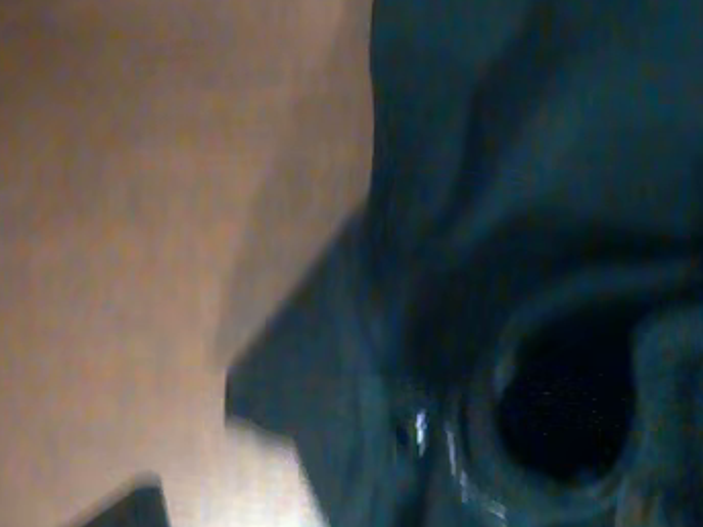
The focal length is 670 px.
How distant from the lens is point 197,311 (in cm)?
21.6

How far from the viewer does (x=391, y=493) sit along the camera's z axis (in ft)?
0.560

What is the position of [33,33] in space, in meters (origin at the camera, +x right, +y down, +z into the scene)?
(-0.106, -0.077, 0.231)

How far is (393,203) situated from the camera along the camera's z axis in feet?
0.579

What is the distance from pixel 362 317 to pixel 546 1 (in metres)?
0.094

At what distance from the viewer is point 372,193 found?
0.590 ft

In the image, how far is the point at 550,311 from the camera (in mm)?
162

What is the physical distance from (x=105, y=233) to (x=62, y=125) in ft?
0.129

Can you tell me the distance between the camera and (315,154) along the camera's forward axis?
7.77 inches

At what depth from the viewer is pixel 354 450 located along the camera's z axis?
0.170m

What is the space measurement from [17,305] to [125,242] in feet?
0.173

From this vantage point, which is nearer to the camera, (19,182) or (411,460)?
(411,460)

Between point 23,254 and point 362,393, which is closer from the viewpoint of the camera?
point 362,393

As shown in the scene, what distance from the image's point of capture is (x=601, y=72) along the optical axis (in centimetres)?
16.3

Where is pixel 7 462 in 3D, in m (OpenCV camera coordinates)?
(-0.127, 0.074, 0.251)

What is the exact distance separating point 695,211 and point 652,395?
0.046m

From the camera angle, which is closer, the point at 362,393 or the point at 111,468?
the point at 362,393

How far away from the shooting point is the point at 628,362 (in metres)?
0.156

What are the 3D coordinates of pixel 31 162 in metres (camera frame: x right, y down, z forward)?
(-0.109, -0.035, 0.235)

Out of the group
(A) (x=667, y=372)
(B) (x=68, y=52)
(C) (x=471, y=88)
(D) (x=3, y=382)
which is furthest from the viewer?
(D) (x=3, y=382)

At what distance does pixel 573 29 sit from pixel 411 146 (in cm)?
5.0

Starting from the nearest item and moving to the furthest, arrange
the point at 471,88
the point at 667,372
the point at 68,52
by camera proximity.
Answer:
the point at 667,372, the point at 471,88, the point at 68,52

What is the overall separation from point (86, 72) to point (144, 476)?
5.37 inches
